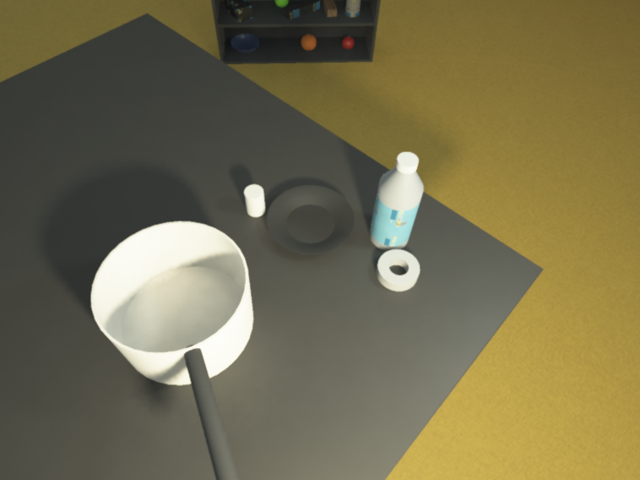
range to the pot near (176,311) = 0.739 meters
deeper object, the point at (143,115) vs the point at (190,280) = the point at (143,115)
the bottle near (397,204) distance from viewpoint = 0.718 meters
distance camera to the cylinder near (254,200) = 0.815 meters
the point at (190,216)/the point at (525,204) closer to camera = the point at (190,216)
the bottle near (397,204) distance from the pot near (176,311) = 0.367 meters
